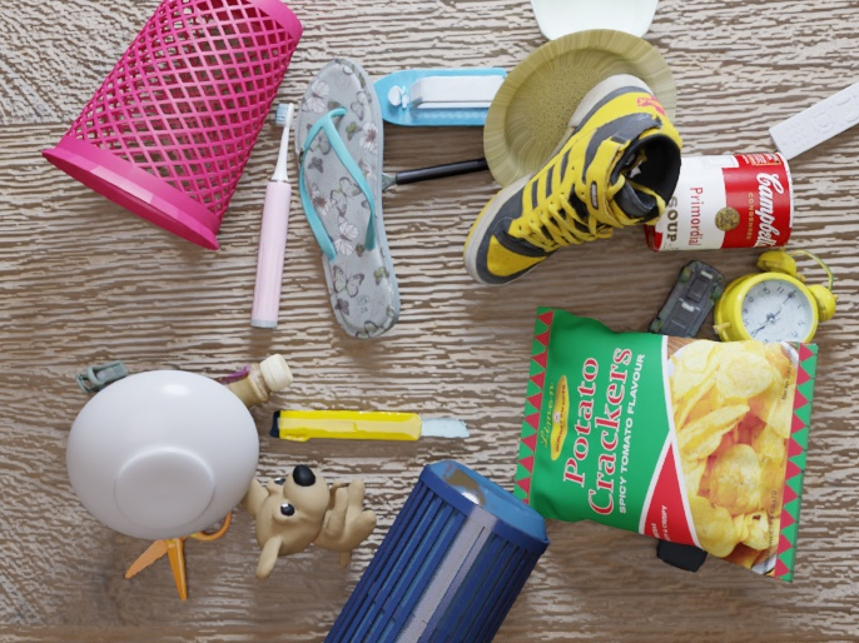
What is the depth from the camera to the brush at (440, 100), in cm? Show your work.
Edge pixels: (373, 85), (502, 82)
Real size across the line of sight ≈ 12.3 cm
Apparent size = √((502 - 373)² + (85 - 82)²) = 129 px
Focal length ≈ 1150 px
Distance = focal length · real size / apparent size = 1150 · 12.3 / 129 = 109.7 cm
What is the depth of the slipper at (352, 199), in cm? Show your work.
Edge pixels: (331, 60), (358, 337)
Real size across the line of sight ≈ 26.5 cm
Apparent size = √((358 - 331)² + (337 - 60)²) = 278 px
Distance = focal length · real size / apparent size = 1150 · 26.5 / 278 = 109.6 cm
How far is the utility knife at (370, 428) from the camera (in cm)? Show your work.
Edge pixels: (272, 425), (466, 426)
Real size across the line of sight ≈ 18.5 cm
Apparent size = √((466 - 272)² + (426 - 425)²) = 194 px
Distance = focal length · real size / apparent size = 1150 · 18.5 / 194 = 109.7 cm
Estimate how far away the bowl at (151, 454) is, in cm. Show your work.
Edge pixels: (66, 454), (258, 454)
Real size across the line of sight ≈ 17.5 cm
Apparent size = 258 - 66 = 192 px
Distance = focal length · real size / apparent size = 1150 · 17.5 / 192 = 104.8 cm
